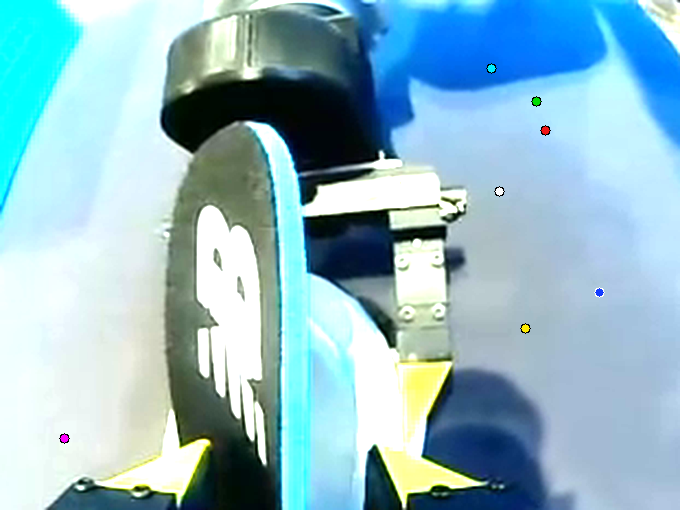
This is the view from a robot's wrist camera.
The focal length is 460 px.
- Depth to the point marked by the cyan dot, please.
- 31 centimeters
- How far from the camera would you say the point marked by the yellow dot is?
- 22 centimeters
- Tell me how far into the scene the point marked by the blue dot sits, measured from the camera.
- 22 centimeters
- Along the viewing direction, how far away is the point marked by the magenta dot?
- 24 centimeters
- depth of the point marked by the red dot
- 28 centimeters
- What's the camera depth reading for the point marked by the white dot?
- 26 centimeters
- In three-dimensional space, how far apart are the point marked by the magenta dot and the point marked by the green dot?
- 39 centimeters
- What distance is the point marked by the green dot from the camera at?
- 29 centimeters
